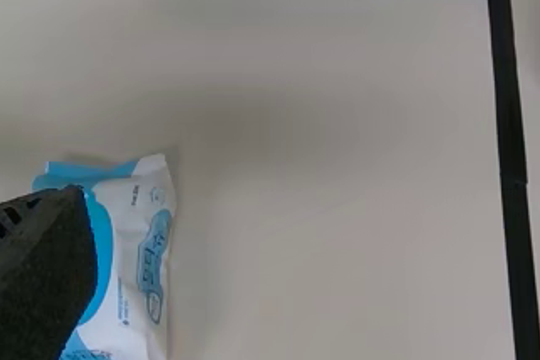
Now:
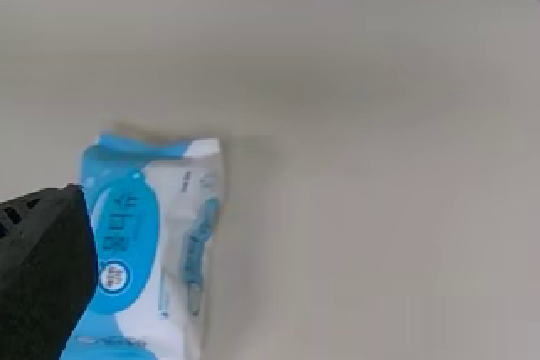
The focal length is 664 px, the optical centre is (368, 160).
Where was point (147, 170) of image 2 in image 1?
[96, 189]
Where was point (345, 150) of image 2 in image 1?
[289, 154]
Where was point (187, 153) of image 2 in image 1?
[135, 171]
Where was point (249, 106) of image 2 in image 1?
[193, 123]
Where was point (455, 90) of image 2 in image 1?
[387, 86]
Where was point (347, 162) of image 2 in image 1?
[291, 164]
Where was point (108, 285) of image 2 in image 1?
hidden
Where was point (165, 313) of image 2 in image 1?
[126, 322]
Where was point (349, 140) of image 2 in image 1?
[291, 144]
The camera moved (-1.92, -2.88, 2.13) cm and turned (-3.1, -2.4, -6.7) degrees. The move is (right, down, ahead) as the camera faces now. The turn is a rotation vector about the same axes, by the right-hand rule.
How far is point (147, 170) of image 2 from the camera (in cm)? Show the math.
In image 1: (96, 189)
Lens distortion: small
With the camera's turn undone = (96, 189) rotated by (3.1, 2.4, 6.7) degrees = (128, 123)
Parallax in y = 123 - 170 = -47 px
Pixels from centre = 123 - 160 = -37 px
Depth = (focal length · move down - pixels from centre · move ahead) / parallax = (664 · (-2.88) - (-37) · 2.13) / (-47) = (-1912.32 - (-78.81)) / (-47) = -1833.51 / (-47) = 39.0 cm
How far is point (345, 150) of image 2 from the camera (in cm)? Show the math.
In image 1: (289, 154)
Lens distortion: small
With the camera's turn undone = (289, 154) rotated by (3.1, 2.4, 6.7) degrees = (320, 111)
Parallax in y = 111 - 150 = -39 px
Pixels from centre = 111 - 160 = -49 px
Depth = (focal length · move down - pixels from centre · move ahead) / parallax = (664 · (-2.88) - (-49) · 2.13) / (-39) = (-1912.32 - (-104.37)) / (-39) = -1807.95 / (-39) = 46.4 cm
